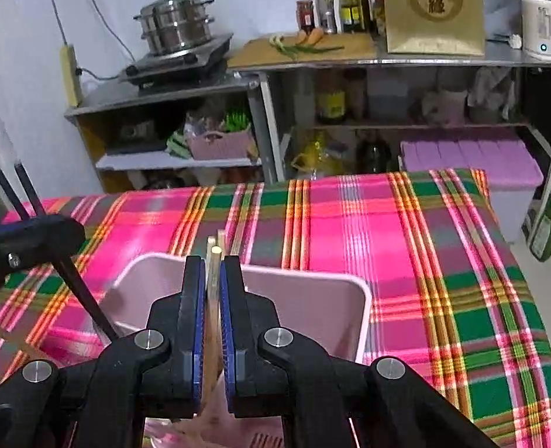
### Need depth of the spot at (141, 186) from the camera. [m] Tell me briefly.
The camera is 1.50 m from the spot at (141, 186).

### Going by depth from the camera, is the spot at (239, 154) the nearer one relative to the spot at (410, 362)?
Nope.

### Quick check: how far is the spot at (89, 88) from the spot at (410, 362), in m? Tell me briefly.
Roughly 1.40 m.

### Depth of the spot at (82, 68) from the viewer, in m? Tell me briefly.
It's roughly 1.14 m from the lens.

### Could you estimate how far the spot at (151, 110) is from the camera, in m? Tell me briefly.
It's about 1.25 m away.

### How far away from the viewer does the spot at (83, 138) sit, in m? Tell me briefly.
About 1.21 m.

